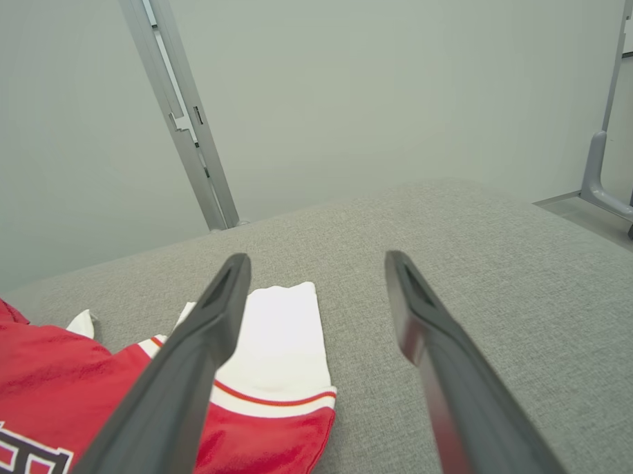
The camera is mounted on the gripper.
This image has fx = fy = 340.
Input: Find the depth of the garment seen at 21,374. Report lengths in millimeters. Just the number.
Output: 212
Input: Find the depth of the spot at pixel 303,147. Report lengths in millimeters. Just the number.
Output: 750
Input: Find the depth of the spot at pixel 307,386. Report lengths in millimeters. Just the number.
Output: 218
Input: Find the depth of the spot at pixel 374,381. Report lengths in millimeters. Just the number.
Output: 226
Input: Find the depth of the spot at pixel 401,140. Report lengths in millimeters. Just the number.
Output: 793
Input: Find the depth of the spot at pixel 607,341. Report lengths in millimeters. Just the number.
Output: 227
